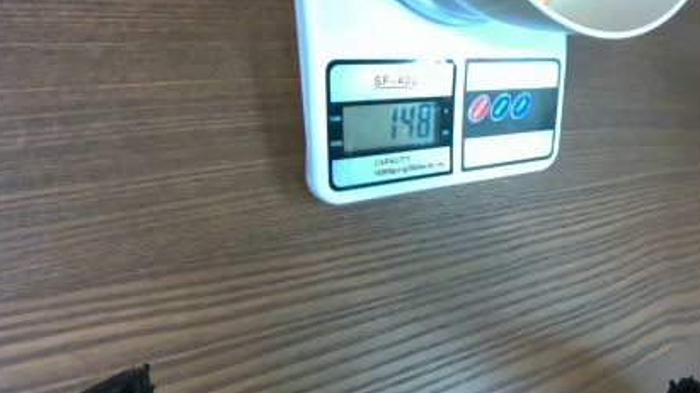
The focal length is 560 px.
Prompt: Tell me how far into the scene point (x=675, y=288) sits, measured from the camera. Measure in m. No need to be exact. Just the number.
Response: 0.40

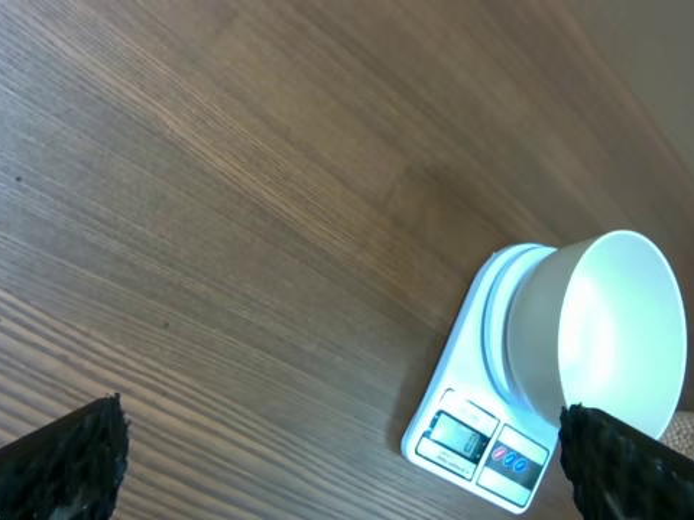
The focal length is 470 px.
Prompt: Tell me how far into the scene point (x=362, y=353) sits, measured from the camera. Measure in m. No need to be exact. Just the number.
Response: 0.35

